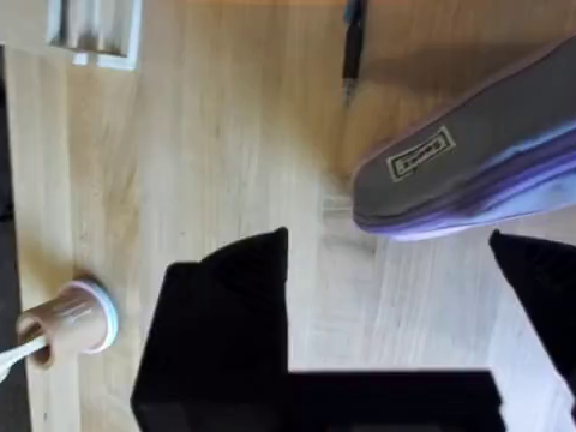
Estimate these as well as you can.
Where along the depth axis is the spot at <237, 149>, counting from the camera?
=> 37.0 cm
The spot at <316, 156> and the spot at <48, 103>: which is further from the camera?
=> the spot at <48, 103>
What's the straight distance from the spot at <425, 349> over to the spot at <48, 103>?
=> 42.8 cm
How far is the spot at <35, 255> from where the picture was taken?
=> 50.0 cm
